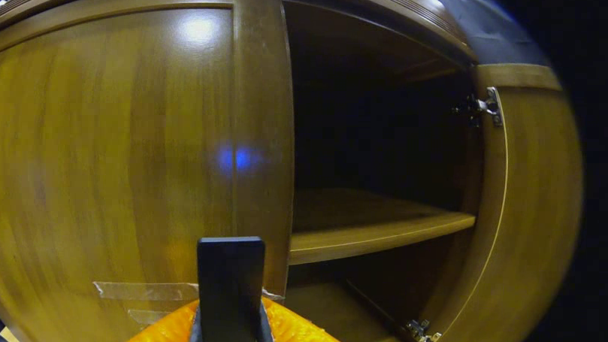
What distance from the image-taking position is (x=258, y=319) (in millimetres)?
98

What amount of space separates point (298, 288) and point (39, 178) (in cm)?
53.5

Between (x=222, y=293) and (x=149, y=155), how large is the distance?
0.286 feet

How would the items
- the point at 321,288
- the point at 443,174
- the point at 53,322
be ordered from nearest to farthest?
the point at 53,322 → the point at 443,174 → the point at 321,288

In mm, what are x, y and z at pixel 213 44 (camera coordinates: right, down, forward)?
(-45, -85, 114)

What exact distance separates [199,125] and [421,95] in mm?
335

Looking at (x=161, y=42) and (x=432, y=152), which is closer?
(x=161, y=42)

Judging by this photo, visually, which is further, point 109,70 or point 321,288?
point 321,288

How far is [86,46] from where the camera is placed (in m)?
0.076

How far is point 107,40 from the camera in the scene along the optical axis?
83 millimetres

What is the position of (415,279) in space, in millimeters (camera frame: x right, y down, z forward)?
(197, 186, 327)

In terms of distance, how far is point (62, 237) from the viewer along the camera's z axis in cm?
7.8

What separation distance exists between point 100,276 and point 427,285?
1.322 ft

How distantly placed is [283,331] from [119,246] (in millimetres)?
102

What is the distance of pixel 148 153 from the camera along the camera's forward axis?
103mm

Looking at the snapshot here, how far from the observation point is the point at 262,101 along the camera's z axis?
5.01 inches

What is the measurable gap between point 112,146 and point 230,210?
7.6 cm

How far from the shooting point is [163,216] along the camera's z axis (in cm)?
10.8

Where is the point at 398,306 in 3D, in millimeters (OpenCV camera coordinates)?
(190, 256, 344)

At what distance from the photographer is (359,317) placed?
38.6 cm

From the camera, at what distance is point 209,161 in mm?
118

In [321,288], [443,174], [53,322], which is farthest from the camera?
[321,288]

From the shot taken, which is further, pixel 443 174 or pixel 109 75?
pixel 443 174
